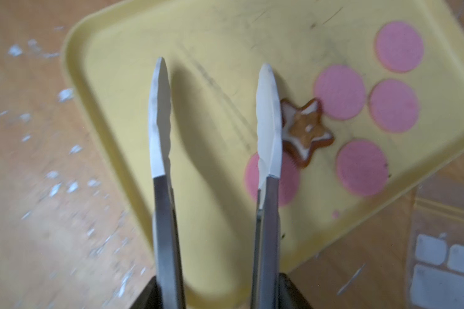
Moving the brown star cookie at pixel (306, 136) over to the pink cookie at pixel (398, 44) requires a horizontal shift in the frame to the right.
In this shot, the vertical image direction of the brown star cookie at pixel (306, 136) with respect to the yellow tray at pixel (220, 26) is down.
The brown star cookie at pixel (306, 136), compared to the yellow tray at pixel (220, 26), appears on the right side in the image.
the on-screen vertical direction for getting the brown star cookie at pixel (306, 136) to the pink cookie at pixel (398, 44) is up
